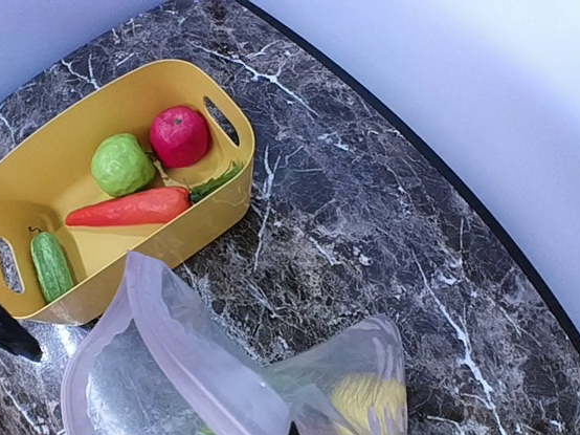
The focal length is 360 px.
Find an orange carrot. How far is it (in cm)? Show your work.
Pixel: (133, 208)
Edges: (127, 196), (128, 226)
Size in the image = sqrt((128 - 127)^2 + (226 - 196)^2) = 30 px
Physical size: about 3.4 cm
Distance from the camera = focal length * physical size / size in the image = 360 * 3.4 / 30 = 40.8 cm
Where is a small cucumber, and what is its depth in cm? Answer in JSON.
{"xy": [50, 265], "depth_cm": 36.3}
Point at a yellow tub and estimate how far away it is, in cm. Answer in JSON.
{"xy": [217, 193], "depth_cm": 30.6}
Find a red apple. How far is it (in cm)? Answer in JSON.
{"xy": [178, 135], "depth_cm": 39.1}
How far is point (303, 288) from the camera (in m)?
0.393
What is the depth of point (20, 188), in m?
0.367
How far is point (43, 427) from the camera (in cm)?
33.6
